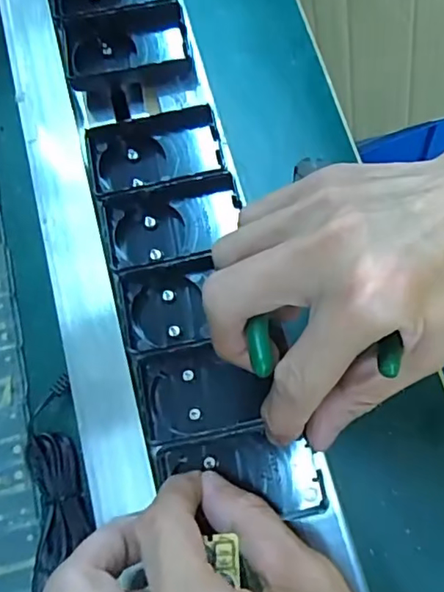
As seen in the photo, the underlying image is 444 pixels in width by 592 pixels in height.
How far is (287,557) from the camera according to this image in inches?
8.14

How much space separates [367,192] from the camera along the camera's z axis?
0.687 feet

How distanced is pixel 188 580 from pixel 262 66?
334 mm

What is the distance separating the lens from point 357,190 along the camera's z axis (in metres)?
0.211

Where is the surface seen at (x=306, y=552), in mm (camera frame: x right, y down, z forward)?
(33, 97, 209)

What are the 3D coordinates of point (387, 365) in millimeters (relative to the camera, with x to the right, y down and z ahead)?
(64, 26, 204)

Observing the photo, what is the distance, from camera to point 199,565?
0.596 ft

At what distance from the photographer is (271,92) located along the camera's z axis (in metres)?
0.380

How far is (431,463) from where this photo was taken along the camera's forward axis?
1.020 feet

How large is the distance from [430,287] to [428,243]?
0.054ft

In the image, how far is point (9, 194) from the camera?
1.232ft

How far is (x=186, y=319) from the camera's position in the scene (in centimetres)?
28.8

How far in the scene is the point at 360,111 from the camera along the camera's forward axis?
57.4 cm

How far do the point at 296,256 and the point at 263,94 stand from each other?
8.77 inches

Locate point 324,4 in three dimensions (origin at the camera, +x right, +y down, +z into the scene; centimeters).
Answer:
(9.5, -26.5, 47.2)
